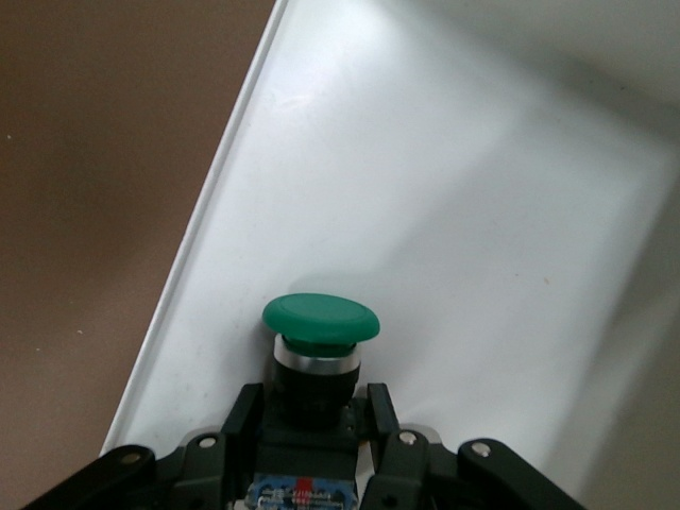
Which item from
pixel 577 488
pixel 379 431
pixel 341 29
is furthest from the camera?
pixel 577 488

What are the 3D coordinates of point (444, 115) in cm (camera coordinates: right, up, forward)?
(4.3, 6.0, 17.2)

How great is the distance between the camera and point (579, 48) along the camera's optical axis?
0.171 m

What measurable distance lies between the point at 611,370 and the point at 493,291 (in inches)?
2.71

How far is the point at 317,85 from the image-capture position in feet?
0.551

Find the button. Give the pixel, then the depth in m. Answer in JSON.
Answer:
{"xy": [319, 325], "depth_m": 0.139}

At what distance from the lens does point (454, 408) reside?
0.185 m

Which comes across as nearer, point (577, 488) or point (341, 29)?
point (341, 29)

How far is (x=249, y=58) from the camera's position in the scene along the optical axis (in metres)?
0.171

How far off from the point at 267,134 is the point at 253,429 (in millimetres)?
113

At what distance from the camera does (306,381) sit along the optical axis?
0.137 metres

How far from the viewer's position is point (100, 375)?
0.181 metres

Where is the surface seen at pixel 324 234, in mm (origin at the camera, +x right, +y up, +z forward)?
(-8, 9, 174)

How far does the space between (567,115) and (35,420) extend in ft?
0.885

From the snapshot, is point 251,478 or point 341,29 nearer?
point 251,478

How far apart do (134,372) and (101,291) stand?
0.125 feet

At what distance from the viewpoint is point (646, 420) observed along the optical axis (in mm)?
178

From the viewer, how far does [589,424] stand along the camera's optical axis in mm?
189
